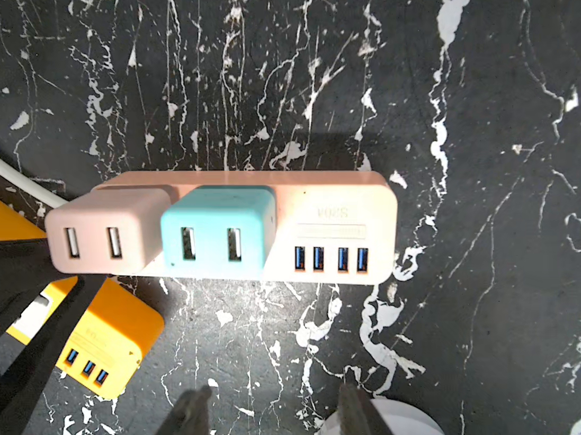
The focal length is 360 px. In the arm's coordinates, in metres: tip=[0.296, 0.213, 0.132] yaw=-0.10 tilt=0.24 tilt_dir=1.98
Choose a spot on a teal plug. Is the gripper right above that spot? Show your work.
Teal plug: pixel (220, 223)
Going straight down, the gripper lands at: (297, 269)
Error right in the image ≈ -0.030 m
Error up in the image ≈ 0.030 m
Image right, in the arm's axes = (cos(yaw), sin(yaw)) = (cos(-0.10), sin(-0.10)) = (0.995, -0.100)
Image up, in the arm's axes = (-sin(yaw), cos(yaw)) = (0.100, 0.995)
Move = error right * image right + error up * image up = -0.030 * (0.995, -0.100) + 0.030 * (0.100, 0.995) = (-0.027, 0.033) m
Target = tip + move = (0.296, 0.213) + (-0.027, 0.033) = (0.269, 0.246) m
Distance to move = sqrt((-0.027)^2 + 0.033^2) = 0.043 m
Lined up (within 0.02 m)? 0.043 >= 0.02, so no
